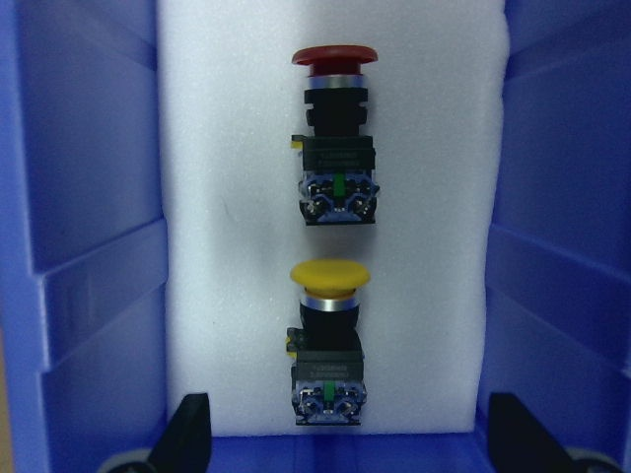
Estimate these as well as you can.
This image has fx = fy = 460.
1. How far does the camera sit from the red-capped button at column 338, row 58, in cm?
Maybe 19.3 cm.
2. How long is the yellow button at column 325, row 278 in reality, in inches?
close to 1.4 in
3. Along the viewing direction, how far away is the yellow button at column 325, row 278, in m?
Roughly 0.210 m from the viewpoint.
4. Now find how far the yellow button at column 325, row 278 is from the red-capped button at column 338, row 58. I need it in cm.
The distance is about 9.6 cm.
